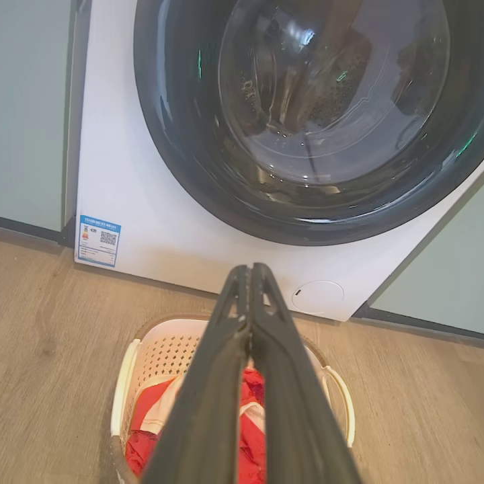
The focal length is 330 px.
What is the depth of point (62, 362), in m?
0.51
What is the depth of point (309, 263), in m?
0.64
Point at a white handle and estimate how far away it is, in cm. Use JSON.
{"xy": [331, 372], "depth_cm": 48.9}
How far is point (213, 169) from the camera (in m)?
0.47
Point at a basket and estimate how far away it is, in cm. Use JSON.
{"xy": [157, 357], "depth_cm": 50.3}
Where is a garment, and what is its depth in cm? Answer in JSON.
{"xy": [157, 395], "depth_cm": 48.3}
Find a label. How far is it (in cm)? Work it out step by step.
Pixel: (97, 230)
Opposite edges: (78, 238), (117, 244)
Apparent size = √((117 − 78)² + (244 − 238)²) = 39 px
Real size ≈ 6.9 cm
Depth = focal length × real size / apparent size = 330 × 6.9 / 39 = 58.4 cm
